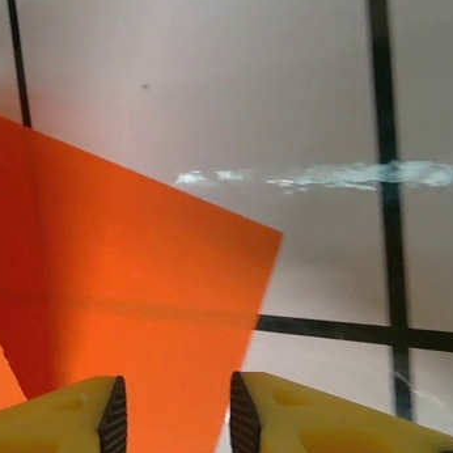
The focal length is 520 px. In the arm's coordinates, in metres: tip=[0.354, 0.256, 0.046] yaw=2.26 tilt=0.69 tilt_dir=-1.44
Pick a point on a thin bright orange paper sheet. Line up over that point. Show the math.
Thin bright orange paper sheet: at (24, 266)
Spot straight below the gripper: (260, 342)
Gap right in the image ~ -0.079 m
Gap up in the image ~ 0.009 m
Image right, in the arm's axes = (cos(yaw), sin(yaw)) = (cos(2.26), sin(2.26)) = (-0.636, 0.772)
Image up, in the arm's axes = (-sin(yaw), cos(yaw)) = (-0.772, -0.636)
Move = gap right * image right + gap up * image up = -0.079 * (-0.636, 0.772) + 0.009 * (-0.772, -0.636) = (0.043, -0.067) m
Goal = tip + move = (0.354, 0.256) + (0.043, -0.067) = (0.397, 0.189) m
Distance to move = sqrt(0.043**2 + (-0.067)**2) = 0.080 m
Lined up before moving (within 0.02 m)? 0.080 >= 0.02, so no
